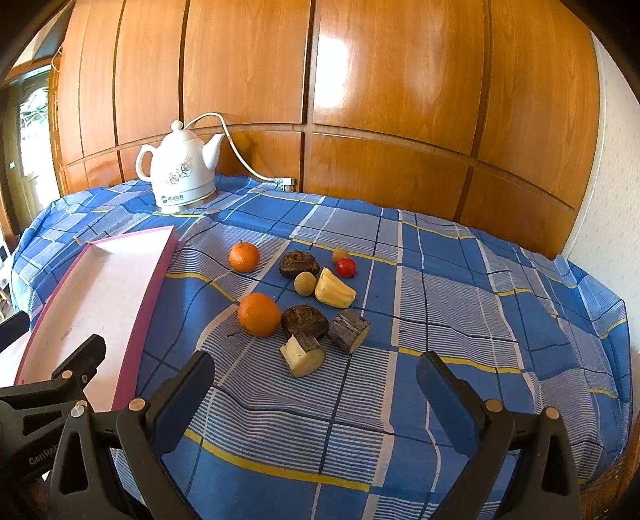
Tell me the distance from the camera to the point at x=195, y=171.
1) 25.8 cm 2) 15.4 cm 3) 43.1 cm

3

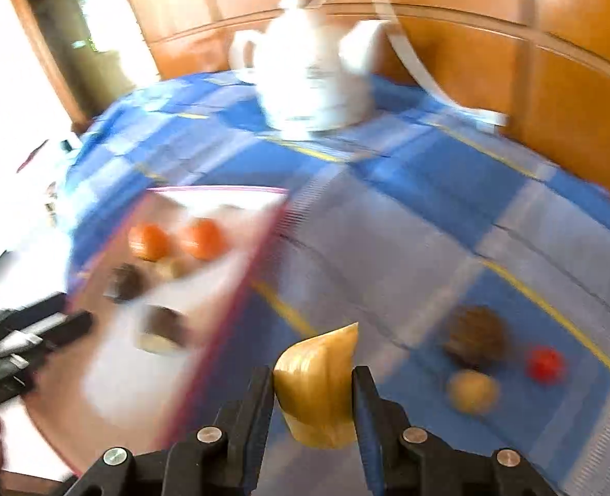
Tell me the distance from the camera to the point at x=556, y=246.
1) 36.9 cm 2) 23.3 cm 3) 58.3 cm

2

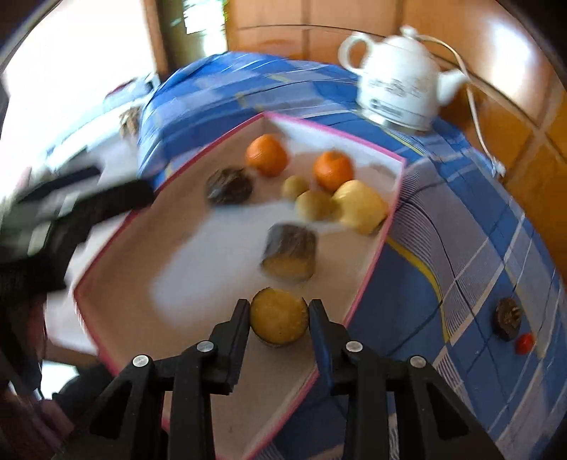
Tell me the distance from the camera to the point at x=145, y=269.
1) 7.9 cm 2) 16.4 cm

2

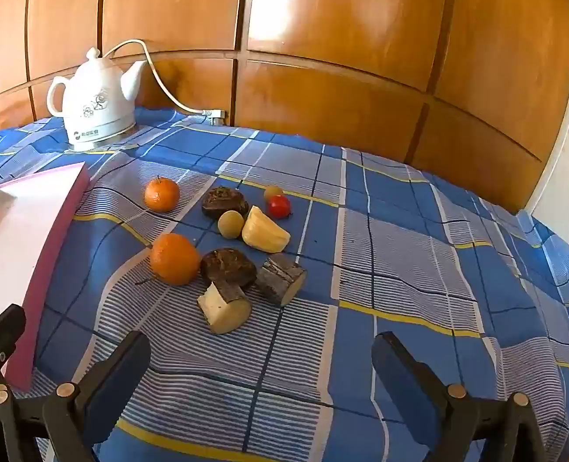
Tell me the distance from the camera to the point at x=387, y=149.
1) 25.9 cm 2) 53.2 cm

2

